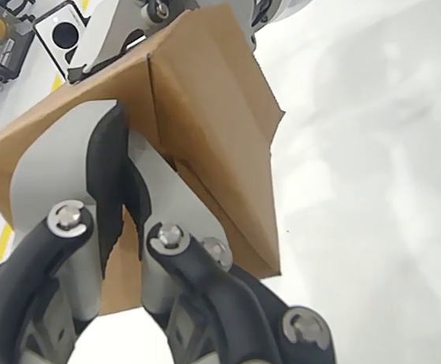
camera depth of the spot at pixel column 366, row 138	43.5 cm
the spot at pixel column 385, row 14 camera range	46.9 cm
nearer the camera, the spot at pixel column 377, row 164 or the spot at pixel column 4, row 11	the spot at pixel column 377, row 164
distance from camera to the spot at pixel column 207, row 296	8.3 cm
the spot at pixel column 12, row 290 range from camera	7.1 cm
the spot at pixel column 27, row 35 range from camera	276.0 cm
direct distance the spot at pixel column 4, row 11–the spot at pixel column 27, row 35	28.3 cm
distance between the spot at pixel column 12, row 290 and the spot at pixel column 207, row 296	4.0 cm
